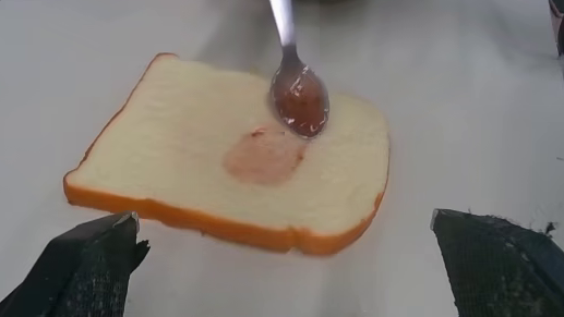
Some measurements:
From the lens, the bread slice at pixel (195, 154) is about 20.9 centimetres away.
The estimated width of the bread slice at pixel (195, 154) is 14.0 centimetres.
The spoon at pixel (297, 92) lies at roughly 22.4 centimetres from the camera.
